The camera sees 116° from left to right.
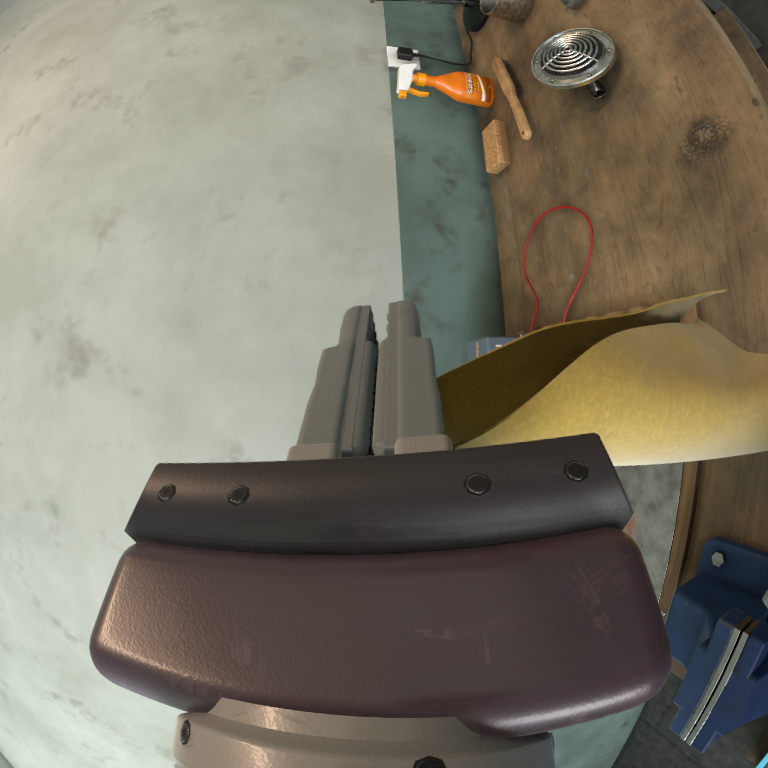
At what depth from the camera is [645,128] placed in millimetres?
329

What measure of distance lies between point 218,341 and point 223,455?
0.214 m

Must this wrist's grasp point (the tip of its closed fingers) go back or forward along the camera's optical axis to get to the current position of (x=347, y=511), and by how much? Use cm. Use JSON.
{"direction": "back", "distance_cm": 9.2}

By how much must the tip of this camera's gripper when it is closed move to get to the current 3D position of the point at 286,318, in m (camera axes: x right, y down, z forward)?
(-0.182, -0.102, 0.532)

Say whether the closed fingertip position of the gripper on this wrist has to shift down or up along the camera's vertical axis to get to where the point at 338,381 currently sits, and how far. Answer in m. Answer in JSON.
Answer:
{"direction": "down", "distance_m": 0.020}

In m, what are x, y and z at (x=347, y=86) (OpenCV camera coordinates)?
(-0.086, -0.698, 0.698)

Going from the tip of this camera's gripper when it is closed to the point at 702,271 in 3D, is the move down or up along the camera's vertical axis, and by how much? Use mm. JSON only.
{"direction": "up", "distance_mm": 104}

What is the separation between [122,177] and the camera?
0.601 metres

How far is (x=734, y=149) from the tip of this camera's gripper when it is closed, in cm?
43.3

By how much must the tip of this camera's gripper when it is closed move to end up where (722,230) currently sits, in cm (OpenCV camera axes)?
(35.9, -14.3, 11.3)

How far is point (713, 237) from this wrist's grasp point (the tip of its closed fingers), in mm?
402

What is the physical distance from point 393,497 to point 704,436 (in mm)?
146

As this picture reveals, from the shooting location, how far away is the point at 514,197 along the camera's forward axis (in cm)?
67.5

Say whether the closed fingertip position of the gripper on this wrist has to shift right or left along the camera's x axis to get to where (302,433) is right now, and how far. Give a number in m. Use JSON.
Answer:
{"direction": "left", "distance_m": 0.020}

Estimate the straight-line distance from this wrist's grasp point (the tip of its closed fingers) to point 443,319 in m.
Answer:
0.616

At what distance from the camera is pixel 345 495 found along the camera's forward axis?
0.063 m

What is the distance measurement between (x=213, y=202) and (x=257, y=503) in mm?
770

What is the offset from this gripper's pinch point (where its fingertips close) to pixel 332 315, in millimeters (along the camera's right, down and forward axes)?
(-97, -109, 550)

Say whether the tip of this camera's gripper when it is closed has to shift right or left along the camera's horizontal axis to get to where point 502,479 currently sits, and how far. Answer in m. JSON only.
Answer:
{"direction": "right", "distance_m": 0.020}

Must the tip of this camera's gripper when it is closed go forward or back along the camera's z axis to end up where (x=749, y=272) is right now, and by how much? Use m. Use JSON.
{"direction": "forward", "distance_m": 0.090}
